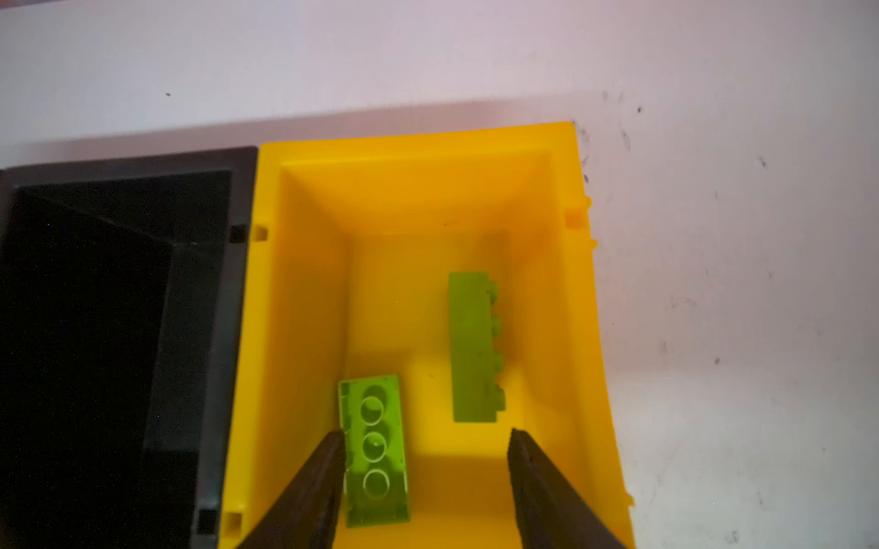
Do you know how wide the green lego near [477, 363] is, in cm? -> Approximately 1.9cm.
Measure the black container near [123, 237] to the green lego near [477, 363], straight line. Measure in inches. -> Approximately 8.0in.
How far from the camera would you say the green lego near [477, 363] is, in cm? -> Maybe 14.0cm.
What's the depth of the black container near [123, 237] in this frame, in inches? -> About 6.8in.
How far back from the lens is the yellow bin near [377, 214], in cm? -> It's roughly 15.7cm from the lens.
